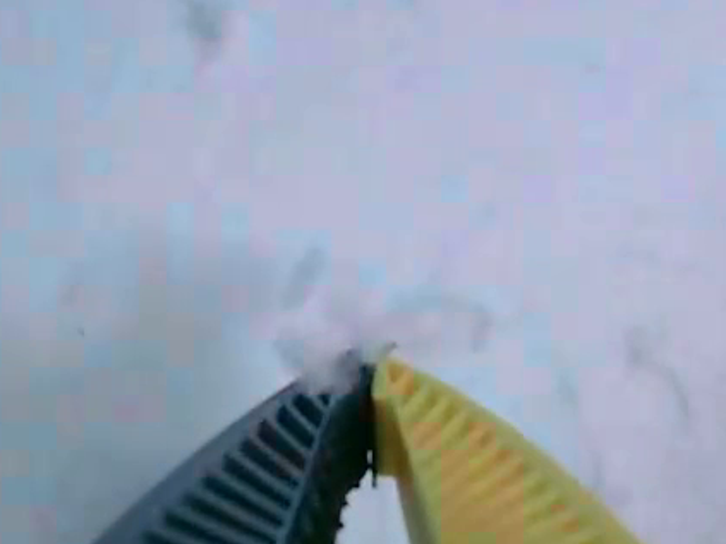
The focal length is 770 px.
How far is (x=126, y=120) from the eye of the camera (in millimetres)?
173

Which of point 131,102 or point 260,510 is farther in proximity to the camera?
point 131,102

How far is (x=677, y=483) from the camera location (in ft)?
0.53

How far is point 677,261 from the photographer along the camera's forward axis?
0.578ft

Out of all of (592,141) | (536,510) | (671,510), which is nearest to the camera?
(536,510)

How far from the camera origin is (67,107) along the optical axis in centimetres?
17.3

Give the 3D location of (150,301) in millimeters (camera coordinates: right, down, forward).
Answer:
(-43, 6, 163)

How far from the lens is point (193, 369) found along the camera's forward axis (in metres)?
0.16

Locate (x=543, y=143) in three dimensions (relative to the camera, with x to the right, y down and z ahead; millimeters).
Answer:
(43, -31, 182)

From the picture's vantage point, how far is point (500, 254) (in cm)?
17.3

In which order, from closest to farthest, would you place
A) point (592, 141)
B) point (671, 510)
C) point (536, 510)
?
point (536, 510), point (671, 510), point (592, 141)

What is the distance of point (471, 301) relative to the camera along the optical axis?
169mm

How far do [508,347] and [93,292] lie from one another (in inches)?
3.43

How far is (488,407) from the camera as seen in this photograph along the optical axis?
0.16m

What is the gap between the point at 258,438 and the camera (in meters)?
0.11

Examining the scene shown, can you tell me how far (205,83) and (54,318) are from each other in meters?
0.06

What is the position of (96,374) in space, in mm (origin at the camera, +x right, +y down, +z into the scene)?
(-52, 20, 158)

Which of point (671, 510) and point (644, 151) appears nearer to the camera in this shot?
point (671, 510)

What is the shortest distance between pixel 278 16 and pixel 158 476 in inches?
4.18

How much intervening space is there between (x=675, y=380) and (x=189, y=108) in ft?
0.41

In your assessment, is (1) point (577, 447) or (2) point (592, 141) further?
(2) point (592, 141)

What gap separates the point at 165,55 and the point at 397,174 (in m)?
0.06

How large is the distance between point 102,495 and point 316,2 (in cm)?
11.9
